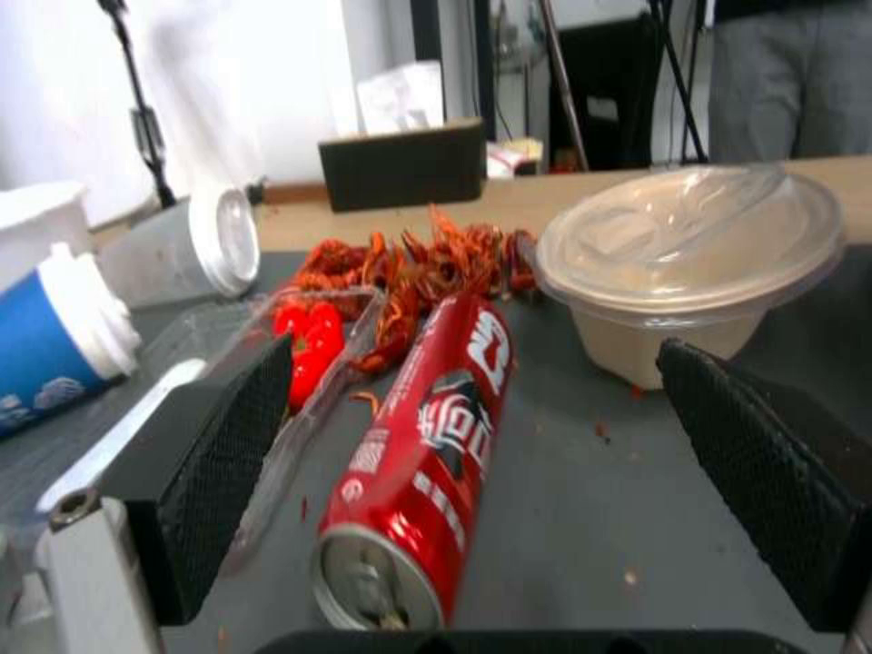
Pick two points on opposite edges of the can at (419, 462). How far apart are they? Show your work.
Physical span ≈ 5.5 cm
Edges: (357, 448), (484, 478)
Apparent span = √((484 - 357)² + (478 - 448)²) = 130 px
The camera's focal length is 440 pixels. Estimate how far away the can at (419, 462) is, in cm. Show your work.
Distance from the camera = focal length × physical span / apparent span = 440 × 5.5 / 130 = 18.6 cm
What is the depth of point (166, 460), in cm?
7.4
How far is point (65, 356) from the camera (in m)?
0.311
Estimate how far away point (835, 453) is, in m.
0.074
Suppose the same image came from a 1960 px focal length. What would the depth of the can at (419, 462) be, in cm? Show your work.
Distance from the camera = focal length × physical span / apparent span = 1960 × 5.5 / 130 = 82.9 cm
